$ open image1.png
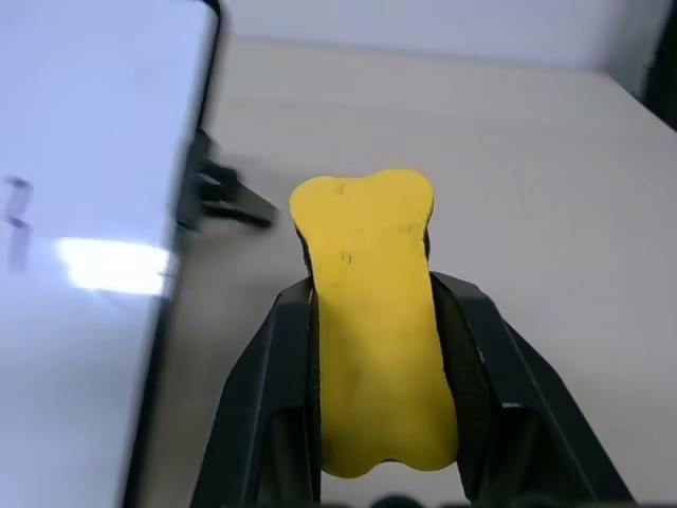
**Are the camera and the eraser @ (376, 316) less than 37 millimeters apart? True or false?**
false

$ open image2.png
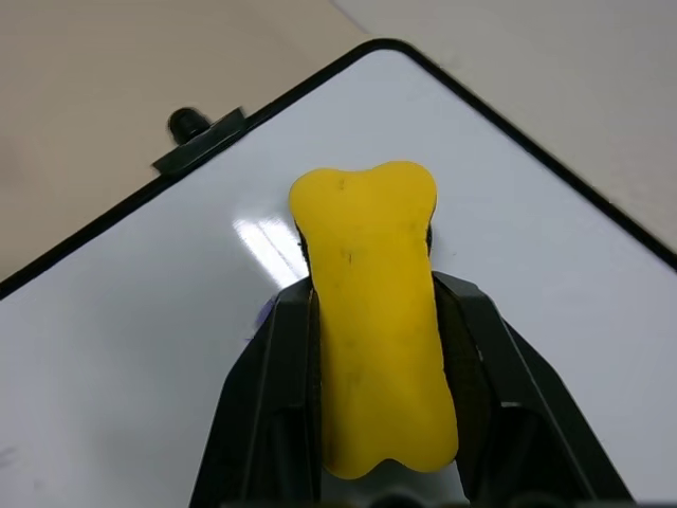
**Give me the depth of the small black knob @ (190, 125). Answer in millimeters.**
In this image, the depth of the small black knob @ (190, 125) is roughly 136 millimeters.

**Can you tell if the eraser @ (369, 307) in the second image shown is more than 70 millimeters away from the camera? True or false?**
true

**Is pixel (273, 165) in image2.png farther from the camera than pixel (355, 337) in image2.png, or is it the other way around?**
Between pixel (273, 165) in image2.png and pixel (355, 337) in image2.png, the greater distance from the camera belongs to pixel (273, 165) in image2.png.

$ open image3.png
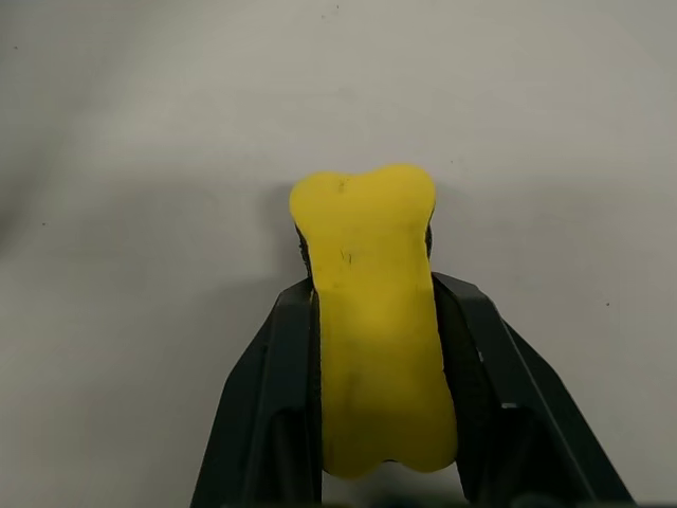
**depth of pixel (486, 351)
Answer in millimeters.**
As far as I can tell, pixel (486, 351) is 67 millimeters from the camera.

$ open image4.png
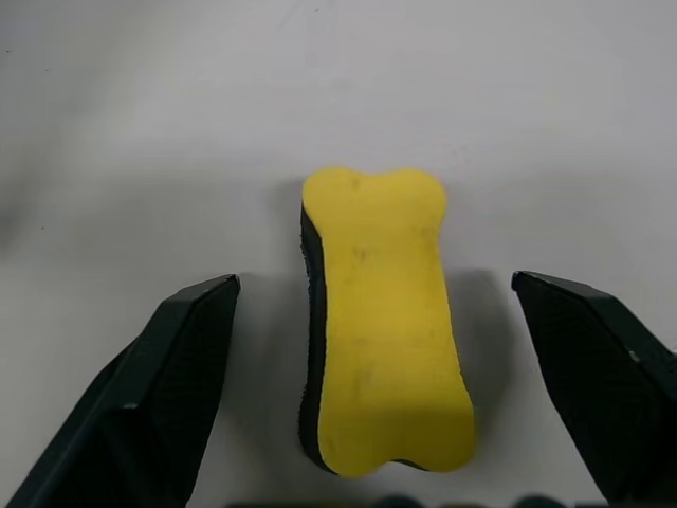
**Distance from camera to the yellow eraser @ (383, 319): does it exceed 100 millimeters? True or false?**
false

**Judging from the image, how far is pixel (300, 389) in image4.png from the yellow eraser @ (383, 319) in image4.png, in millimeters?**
The actual distance between pixel (300, 389) in image4.png and the yellow eraser @ (383, 319) in image4.png is close to 28 millimeters.

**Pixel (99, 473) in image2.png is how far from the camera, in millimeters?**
Pixel (99, 473) in image2.png is at a depth of 98 millimeters.

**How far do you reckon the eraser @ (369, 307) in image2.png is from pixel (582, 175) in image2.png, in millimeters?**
The real-world distance between the eraser @ (369, 307) in image2.png and pixel (582, 175) in image2.png is approximately 91 millimeters.

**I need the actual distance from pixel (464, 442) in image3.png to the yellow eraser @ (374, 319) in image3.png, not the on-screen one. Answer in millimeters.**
Pixel (464, 442) in image3.png and the yellow eraser @ (374, 319) in image3.png sit about 27 millimeters from each other.

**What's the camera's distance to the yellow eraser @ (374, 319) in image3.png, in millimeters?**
The range from the camera to the yellow eraser @ (374, 319) in image3.png is 83 millimeters.

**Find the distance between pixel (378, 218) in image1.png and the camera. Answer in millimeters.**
The z-distance from the camera to pixel (378, 218) in image1.png is 97 millimeters.

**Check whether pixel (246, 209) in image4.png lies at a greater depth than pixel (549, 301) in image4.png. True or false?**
true

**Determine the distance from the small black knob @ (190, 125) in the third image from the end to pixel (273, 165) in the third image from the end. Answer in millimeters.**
The real-world distance between the small black knob @ (190, 125) in the third image from the end and pixel (273, 165) in the third image from the end is approximately 33 millimeters.

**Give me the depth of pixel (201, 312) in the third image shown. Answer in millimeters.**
Pixel (201, 312) in the third image shown lies at roughly 104 millimeters from the camera.

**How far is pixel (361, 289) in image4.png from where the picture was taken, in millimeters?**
As far as I can tell, pixel (361, 289) in image4.png is 88 millimeters from the camera.

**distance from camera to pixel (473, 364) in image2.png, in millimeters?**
The range from the camera to pixel (473, 364) in image2.png is 69 millimeters.

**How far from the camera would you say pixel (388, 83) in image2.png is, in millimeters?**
The image puts pixel (388, 83) in image2.png at a depth of 136 millimeters.

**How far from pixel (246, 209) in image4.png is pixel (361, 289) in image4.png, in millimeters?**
Pixel (361, 289) in image4.png and pixel (246, 209) in image4.png sit about 44 millimeters from each other.

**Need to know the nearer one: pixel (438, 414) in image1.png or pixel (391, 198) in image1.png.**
Of pixel (438, 414) in image1.png and pixel (391, 198) in image1.png, nearest the camera position is pixel (438, 414) in image1.png.

